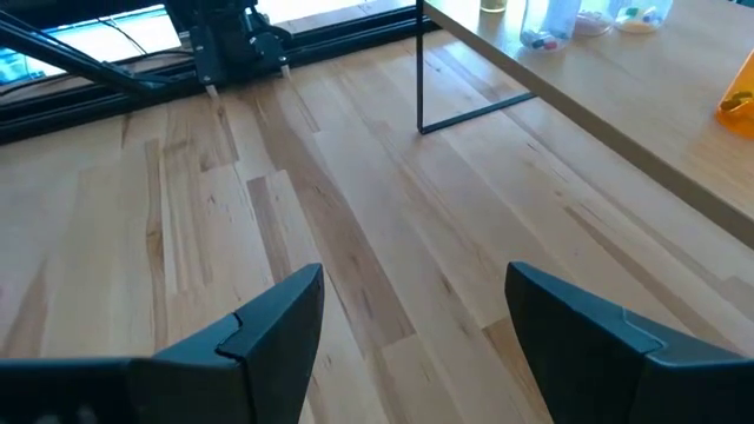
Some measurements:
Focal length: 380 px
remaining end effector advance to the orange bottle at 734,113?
Around 10.7 centimeters to go.

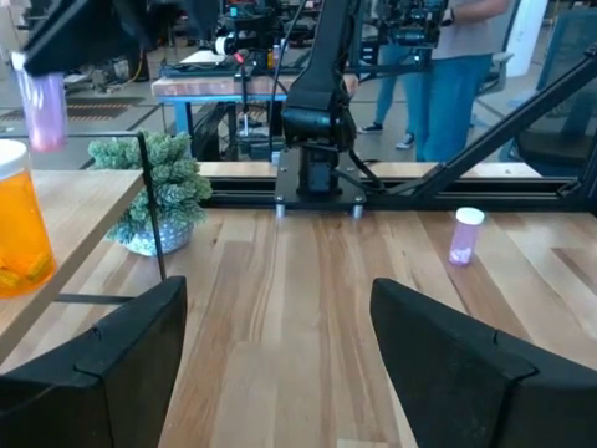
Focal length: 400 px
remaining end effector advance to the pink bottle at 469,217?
Around 30.9 centimeters to go.

